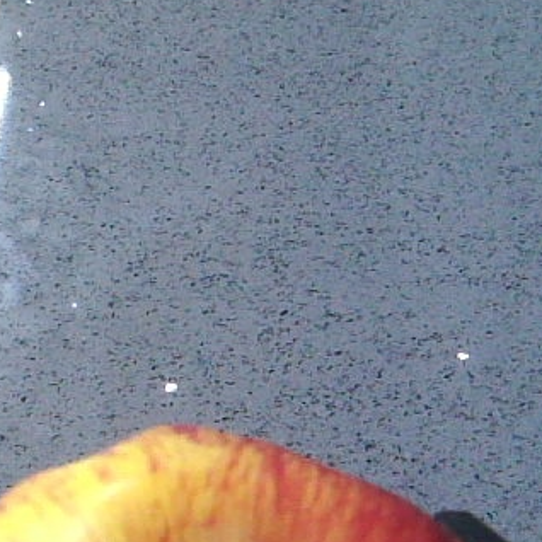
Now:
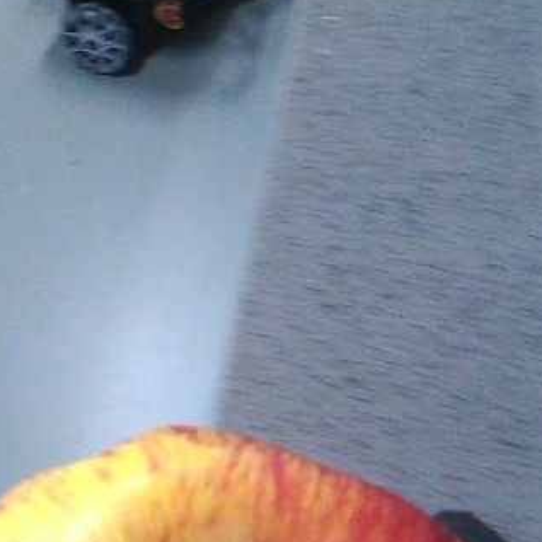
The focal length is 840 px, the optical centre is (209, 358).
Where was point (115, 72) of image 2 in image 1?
out of view
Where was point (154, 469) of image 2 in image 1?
moved
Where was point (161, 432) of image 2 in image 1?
moved
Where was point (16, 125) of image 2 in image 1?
out of view
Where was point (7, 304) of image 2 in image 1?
out of view
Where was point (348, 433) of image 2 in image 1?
[24, 395]
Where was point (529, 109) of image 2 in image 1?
[213, 78]
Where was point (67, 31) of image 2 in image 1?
out of view
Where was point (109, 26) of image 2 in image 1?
out of view
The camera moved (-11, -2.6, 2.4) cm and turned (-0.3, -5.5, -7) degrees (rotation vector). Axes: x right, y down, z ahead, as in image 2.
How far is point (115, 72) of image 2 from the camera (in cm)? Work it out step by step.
Match in image 1: out of view, so can't triangulate
Estimated depth ≈ 180.4 cm
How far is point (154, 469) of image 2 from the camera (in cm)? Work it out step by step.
Match in image 1: it moved, so can't triangulate
Estimated depth ≈ 9.2 cm
